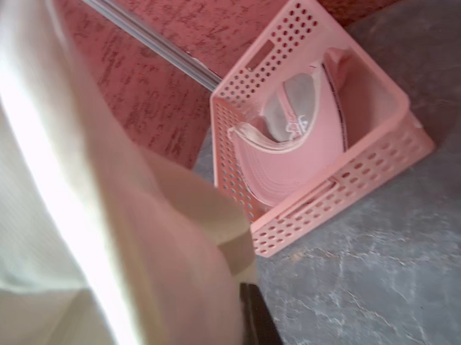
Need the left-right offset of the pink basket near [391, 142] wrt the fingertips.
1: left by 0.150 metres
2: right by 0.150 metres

2

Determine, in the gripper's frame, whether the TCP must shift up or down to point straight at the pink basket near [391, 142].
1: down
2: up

1

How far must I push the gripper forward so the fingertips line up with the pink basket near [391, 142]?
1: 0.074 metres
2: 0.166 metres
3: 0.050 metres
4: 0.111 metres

2

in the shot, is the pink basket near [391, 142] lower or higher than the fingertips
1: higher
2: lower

1

